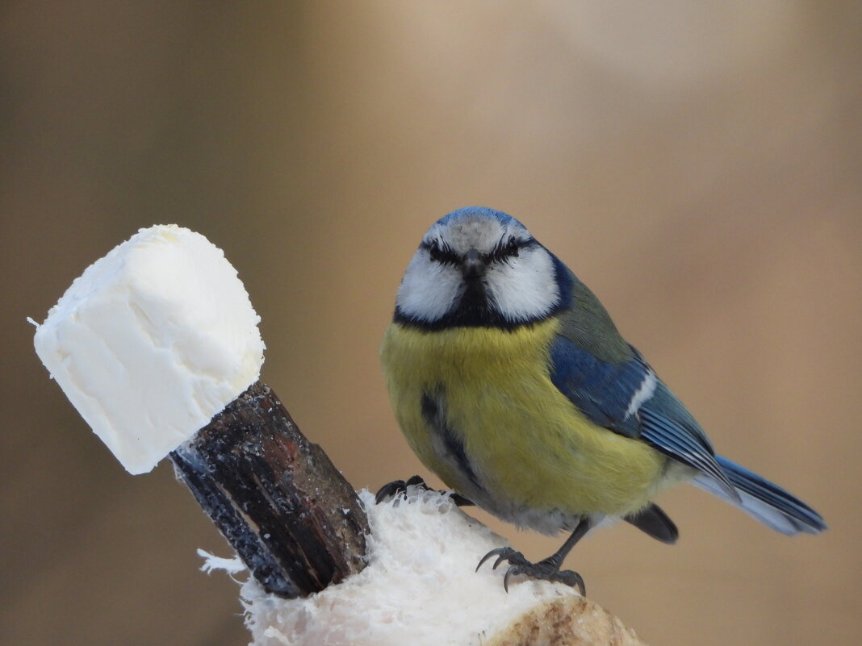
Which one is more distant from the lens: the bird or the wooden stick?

My answer is the bird.

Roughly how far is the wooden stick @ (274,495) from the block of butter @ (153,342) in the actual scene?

Estimated: 3.4 centimeters.

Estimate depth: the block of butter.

Around 21.9 centimeters.

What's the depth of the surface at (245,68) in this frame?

It's about 41.9 centimeters away.

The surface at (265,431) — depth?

That's 22.7 centimeters.

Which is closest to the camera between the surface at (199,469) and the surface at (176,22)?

That would be the surface at (199,469).

